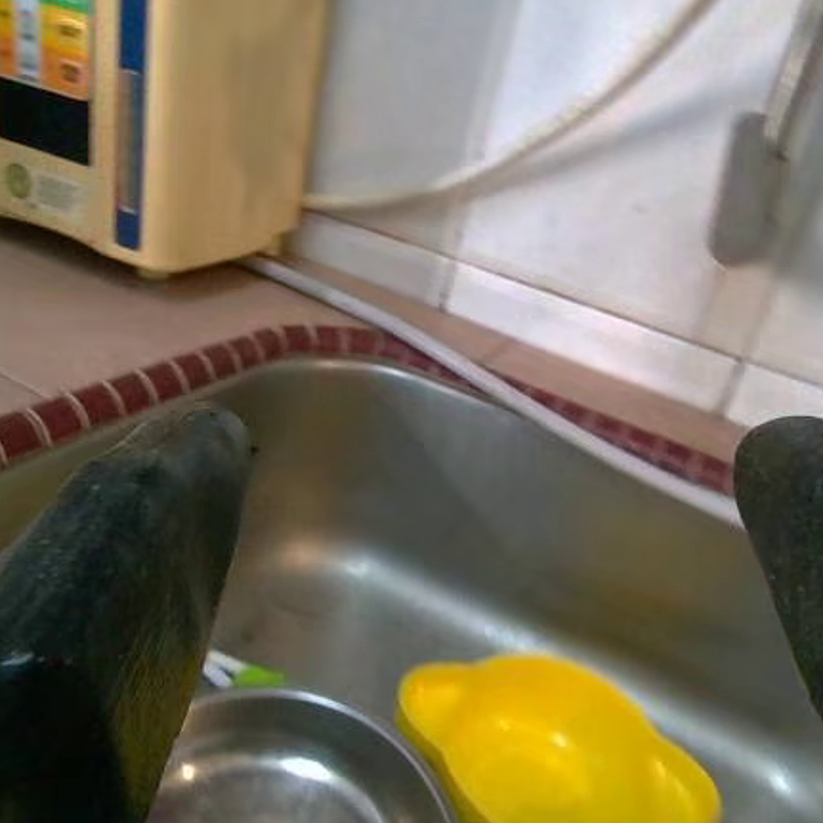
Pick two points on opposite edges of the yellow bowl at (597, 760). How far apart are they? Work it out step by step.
Real size ~ 12.4 cm
Edges: (430, 760), (697, 760)
Apparent size = 697 - 430 = 267 px
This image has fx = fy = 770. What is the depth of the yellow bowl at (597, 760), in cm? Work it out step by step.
Depth = focal length * real size / apparent size = 770 * 12.4 / 267 = 35.8 cm
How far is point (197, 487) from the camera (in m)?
0.079
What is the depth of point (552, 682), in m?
0.377
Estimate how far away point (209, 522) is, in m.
0.082
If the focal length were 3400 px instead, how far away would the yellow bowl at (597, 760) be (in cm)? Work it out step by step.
Depth = focal length * real size / apparent size = 3400 * 12.4 / 267 = 157.9 cm
